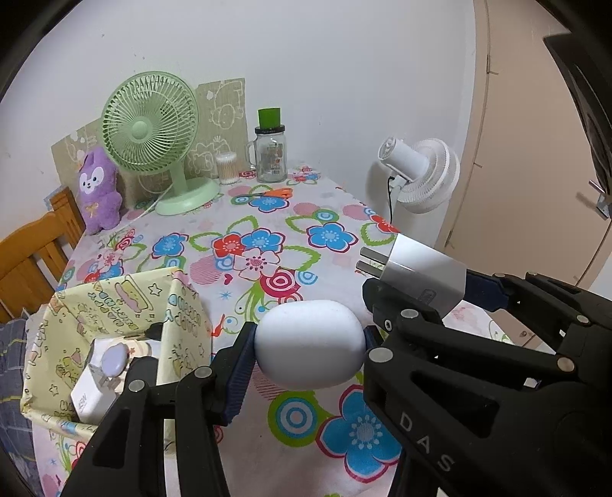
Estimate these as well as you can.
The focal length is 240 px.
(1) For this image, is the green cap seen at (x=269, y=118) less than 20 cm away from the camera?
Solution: No.
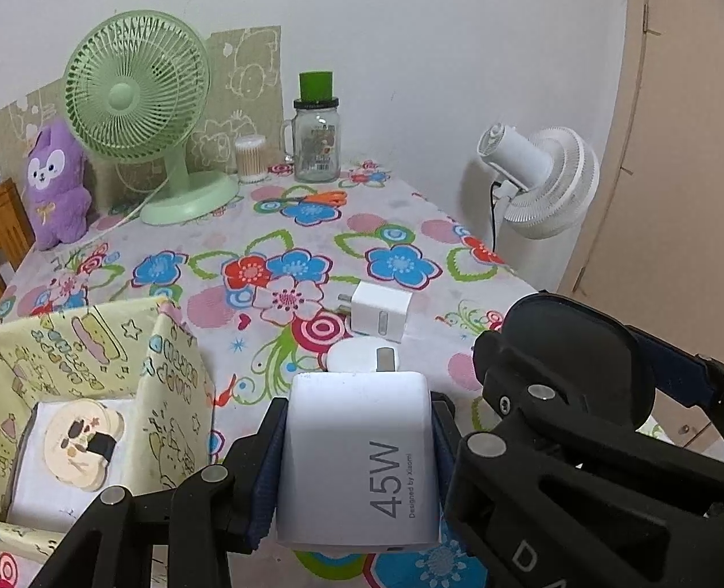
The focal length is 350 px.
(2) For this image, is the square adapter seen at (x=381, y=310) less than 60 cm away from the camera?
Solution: Yes.
